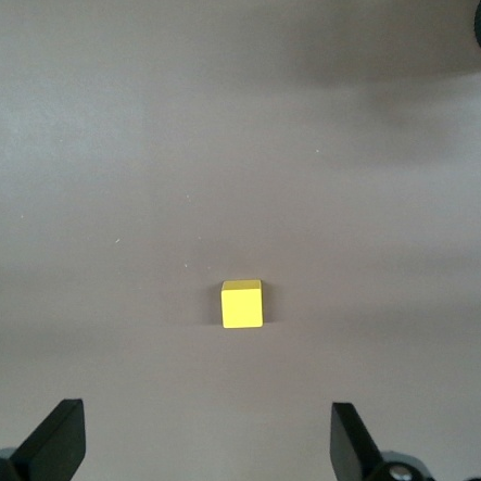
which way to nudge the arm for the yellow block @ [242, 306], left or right right
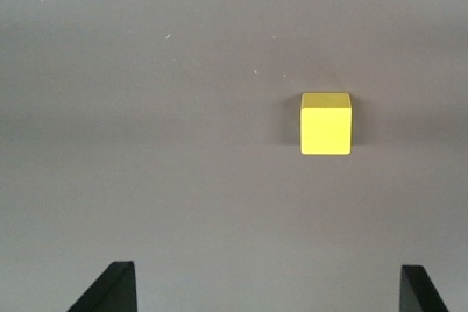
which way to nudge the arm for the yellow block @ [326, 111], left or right right
